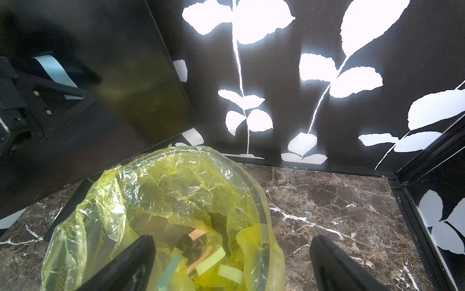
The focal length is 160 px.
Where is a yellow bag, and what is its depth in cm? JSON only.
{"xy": [176, 196], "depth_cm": 31.2}
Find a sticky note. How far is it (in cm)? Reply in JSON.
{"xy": [54, 68], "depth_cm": 22.6}
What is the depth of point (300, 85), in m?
0.366
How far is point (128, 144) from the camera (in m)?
0.343
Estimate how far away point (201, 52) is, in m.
0.359
